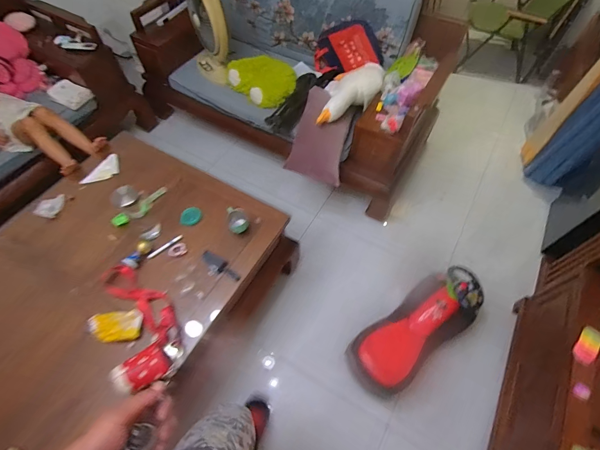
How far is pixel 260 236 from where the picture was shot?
1.305 meters

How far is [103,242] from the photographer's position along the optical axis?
50.25 inches

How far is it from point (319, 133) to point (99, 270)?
1140 mm

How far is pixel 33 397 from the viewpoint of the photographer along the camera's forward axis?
3.339 ft

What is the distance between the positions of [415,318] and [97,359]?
123.4 centimetres

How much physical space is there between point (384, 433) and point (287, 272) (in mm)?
836

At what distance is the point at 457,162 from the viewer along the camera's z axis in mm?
2104

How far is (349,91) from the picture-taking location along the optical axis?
64.21 inches

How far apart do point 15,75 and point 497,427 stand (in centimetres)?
282.3

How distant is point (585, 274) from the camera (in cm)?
126.2

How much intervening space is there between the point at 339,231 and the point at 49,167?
1.604 meters

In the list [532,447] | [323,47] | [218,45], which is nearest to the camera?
[532,447]

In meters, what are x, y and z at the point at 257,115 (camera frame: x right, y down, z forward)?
(-0.231, -0.599, 1.760)

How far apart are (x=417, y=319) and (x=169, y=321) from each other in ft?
3.355

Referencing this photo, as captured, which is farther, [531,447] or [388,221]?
[388,221]

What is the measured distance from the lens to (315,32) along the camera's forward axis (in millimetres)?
1855

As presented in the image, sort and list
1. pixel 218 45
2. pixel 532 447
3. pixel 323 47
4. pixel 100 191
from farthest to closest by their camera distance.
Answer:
pixel 323 47 > pixel 218 45 > pixel 100 191 > pixel 532 447

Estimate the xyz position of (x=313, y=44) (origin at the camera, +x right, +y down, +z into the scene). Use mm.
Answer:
(78, -1064, 1906)

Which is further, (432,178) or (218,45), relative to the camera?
(432,178)

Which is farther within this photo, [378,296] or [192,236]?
[378,296]

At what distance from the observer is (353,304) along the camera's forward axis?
1784mm

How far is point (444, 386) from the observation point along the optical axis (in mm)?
1608

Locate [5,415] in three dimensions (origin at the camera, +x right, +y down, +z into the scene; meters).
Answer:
(-0.899, 0.582, 0.985)
